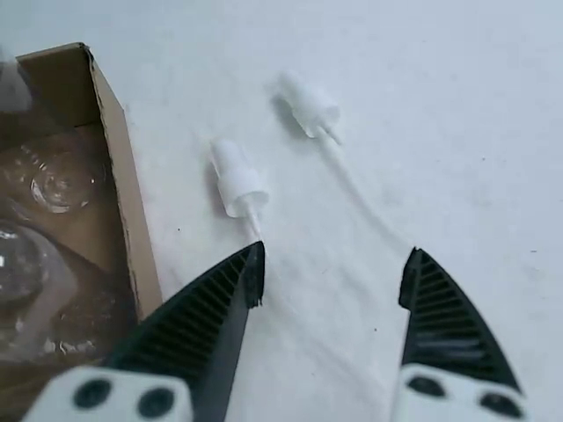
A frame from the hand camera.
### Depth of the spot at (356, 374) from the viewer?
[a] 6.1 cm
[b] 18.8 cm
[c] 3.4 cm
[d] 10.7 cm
[b] 18.8 cm

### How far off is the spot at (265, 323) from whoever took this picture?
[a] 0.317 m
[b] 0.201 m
[b] 0.201 m

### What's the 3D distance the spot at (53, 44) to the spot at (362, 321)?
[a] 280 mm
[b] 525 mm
[a] 280 mm

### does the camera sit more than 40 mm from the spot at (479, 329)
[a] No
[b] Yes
[b] Yes

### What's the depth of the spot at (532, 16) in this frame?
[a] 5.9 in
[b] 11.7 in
[b] 11.7 in

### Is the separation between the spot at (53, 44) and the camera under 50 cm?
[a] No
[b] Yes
[b] Yes

